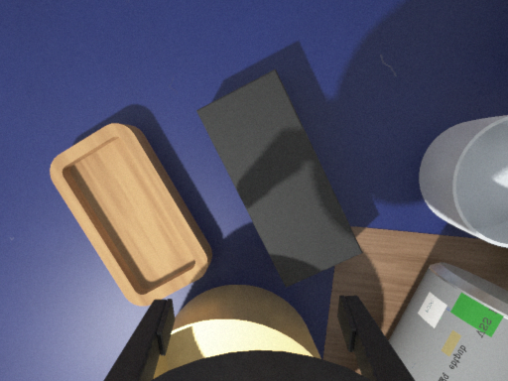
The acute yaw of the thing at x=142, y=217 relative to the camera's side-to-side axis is 60 degrees.
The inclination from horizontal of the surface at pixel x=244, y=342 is 0 degrees.
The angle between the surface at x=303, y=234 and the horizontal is 0 degrees.
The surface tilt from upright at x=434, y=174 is 1 degree.
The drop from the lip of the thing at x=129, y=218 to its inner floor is 0.8cm.
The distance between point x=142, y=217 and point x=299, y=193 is 9.6cm.
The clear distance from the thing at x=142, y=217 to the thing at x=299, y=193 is 3.4cm.
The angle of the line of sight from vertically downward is 8 degrees.
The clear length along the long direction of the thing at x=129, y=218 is 8.8cm.
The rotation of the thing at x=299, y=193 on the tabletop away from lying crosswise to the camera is 64 degrees.
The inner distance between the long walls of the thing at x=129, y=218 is 4.2cm.
